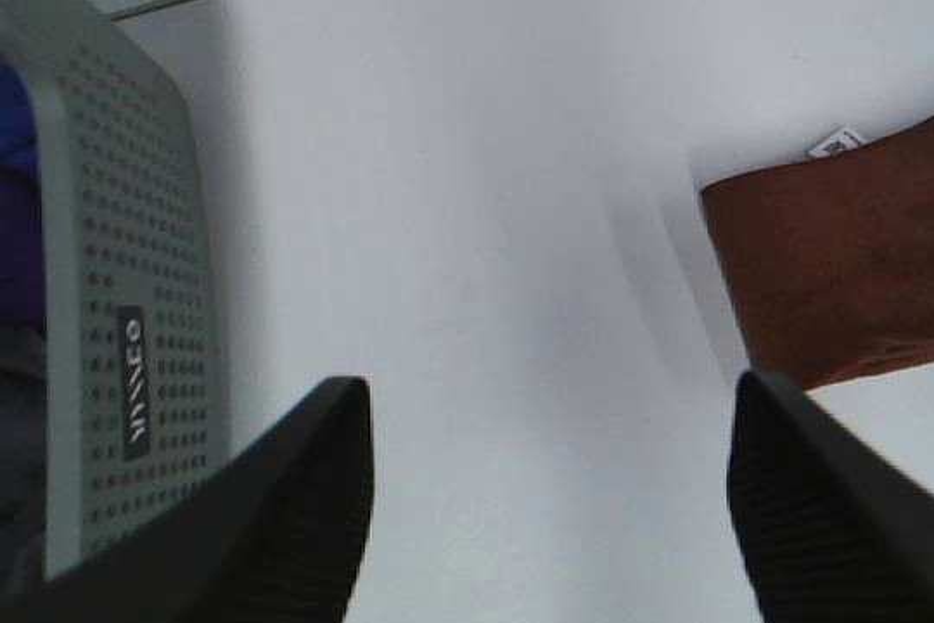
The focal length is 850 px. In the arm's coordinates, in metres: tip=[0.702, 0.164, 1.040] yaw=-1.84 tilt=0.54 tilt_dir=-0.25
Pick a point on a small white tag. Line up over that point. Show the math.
Small white tag: pixel (838, 146)
Where the gripper would land: (541, 380)
Gap right in the picture ≈ 0.153 m
Gap up in the picture ≈ 0.122 m
Picture right, in the arm's axes = (cos(yaw), sin(yaw)) = (cos(-1.84), sin(-1.84)) = (-0.266, -0.964)
Picture up, in the arm's axes = (-sin(yaw), cos(yaw)) = (0.964, -0.266)
Move = gap right · picture right + gap up · picture up = 0.153 · (-0.266, -0.964) + 0.122 · (0.964, -0.266) = (0.077, -0.180) m
Goal = tip + move = (0.702, 0.164) + (0.077, -0.180) = (0.779, -0.016) m
Distance to move = √(0.077² + (-0.180)²) = 0.196 m
Lined up already (within 0.02 m)? 0.196 ≥ 0.02, so no
